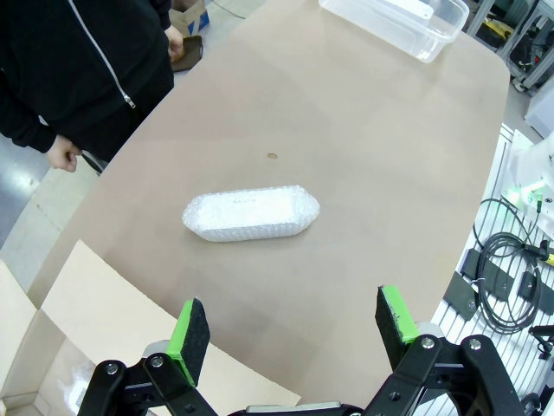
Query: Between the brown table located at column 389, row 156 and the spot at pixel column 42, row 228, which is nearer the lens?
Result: brown table located at column 389, row 156
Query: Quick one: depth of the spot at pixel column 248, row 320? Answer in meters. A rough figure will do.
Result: 0.43
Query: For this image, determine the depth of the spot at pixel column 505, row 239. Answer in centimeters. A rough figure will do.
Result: 60
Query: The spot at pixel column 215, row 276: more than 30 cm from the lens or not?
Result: yes
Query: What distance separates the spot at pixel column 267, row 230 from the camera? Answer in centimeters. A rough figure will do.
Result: 42
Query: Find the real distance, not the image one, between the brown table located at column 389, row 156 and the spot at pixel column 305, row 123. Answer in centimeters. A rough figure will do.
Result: 16
